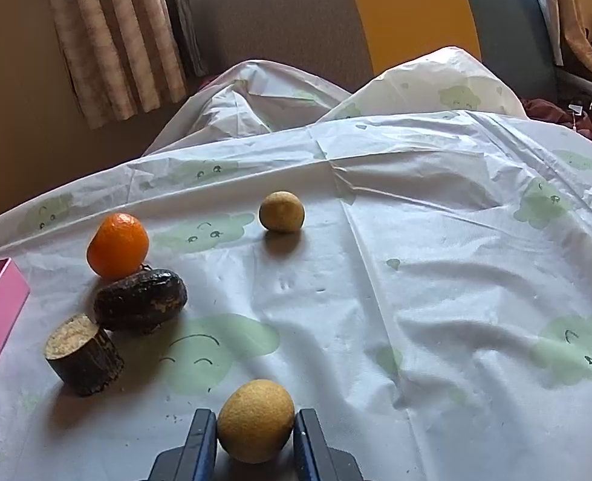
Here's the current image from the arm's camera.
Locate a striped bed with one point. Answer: I don't see any striped bed in this image.
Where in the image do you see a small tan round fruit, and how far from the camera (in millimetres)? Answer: (255, 429), 100 millimetres
